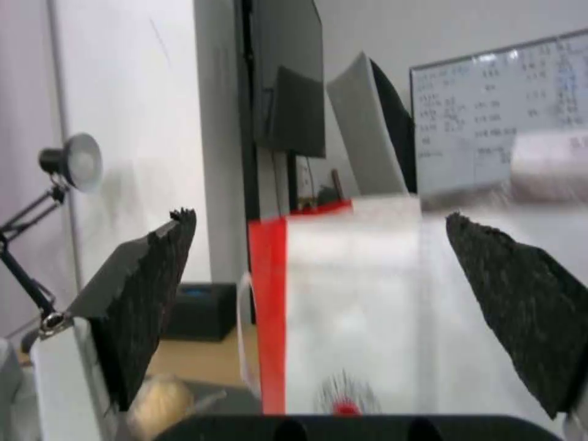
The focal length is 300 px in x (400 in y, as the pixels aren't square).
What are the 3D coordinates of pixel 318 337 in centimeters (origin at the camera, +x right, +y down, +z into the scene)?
(1.5, 5.5, 18.7)

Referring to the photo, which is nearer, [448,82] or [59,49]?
[59,49]

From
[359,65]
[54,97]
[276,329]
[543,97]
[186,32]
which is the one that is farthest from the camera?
[543,97]

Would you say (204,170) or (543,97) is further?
(543,97)

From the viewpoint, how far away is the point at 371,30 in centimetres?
302.5

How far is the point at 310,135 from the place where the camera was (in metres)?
1.425

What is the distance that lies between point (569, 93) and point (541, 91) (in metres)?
0.179

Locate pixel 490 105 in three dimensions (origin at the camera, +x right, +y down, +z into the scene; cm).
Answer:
(165.0, -72.9, 249.9)

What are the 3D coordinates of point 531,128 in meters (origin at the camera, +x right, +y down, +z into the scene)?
(1.923, -0.556, 2.398)

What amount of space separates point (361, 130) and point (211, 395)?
146.6 centimetres

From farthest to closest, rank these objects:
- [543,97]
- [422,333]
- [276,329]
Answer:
[543,97] > [276,329] > [422,333]

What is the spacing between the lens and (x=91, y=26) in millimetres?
973

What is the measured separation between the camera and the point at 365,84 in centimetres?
158.0

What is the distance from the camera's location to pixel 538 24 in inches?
99.24

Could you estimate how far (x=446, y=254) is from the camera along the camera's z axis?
6.15 inches

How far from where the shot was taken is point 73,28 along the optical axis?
0.996m

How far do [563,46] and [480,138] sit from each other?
2.359 feet

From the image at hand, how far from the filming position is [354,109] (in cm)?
176.2

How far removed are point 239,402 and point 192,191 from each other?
0.520 meters

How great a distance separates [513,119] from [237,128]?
2471 millimetres

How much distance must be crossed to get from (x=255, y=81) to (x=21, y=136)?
2.888ft

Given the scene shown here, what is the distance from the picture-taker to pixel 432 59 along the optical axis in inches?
112.15
